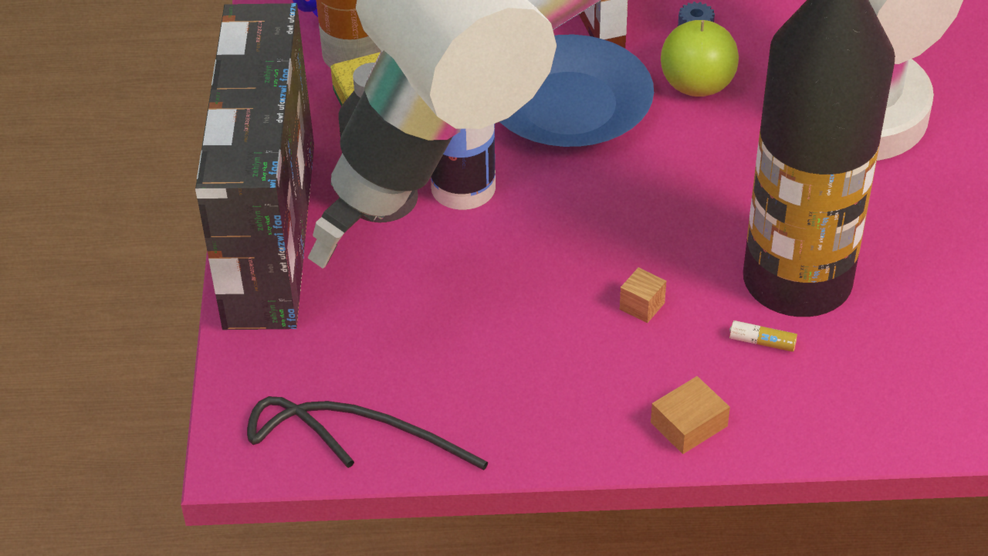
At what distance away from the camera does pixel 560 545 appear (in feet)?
7.677

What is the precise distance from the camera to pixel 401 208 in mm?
1513

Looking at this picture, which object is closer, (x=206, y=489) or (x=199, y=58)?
(x=206, y=489)

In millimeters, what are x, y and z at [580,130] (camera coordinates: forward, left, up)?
(1584, -74, 128)

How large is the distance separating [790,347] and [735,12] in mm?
416

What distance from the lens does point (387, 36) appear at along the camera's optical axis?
1.221 m

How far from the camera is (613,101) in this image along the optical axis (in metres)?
1.608

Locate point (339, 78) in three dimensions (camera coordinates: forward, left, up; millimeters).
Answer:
(1598, 135, 174)

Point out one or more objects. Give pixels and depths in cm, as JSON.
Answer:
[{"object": "battery", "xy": [762, 336], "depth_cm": 140.9}]

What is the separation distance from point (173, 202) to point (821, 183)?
161.7 cm

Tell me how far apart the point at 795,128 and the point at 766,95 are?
0.037 meters

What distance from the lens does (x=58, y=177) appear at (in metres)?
2.819

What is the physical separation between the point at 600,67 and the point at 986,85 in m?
0.341

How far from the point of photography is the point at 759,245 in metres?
1.410

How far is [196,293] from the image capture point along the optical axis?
8.688 feet

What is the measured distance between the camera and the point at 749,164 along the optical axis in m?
1.557

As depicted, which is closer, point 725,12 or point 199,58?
point 725,12

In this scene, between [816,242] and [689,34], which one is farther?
[689,34]
